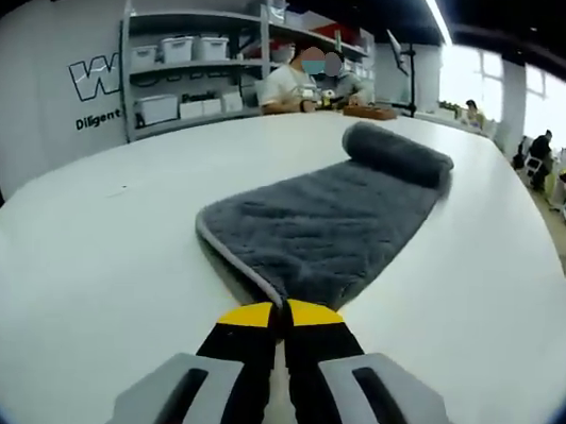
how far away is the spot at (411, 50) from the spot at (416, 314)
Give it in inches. 88.3 inches
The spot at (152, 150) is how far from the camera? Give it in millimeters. 559 millimeters
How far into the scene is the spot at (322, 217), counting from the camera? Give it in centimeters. 19.7 centimeters
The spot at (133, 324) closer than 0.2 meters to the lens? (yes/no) Yes
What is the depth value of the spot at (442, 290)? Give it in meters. 0.130 meters
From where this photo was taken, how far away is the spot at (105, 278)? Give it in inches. 5.6 inches
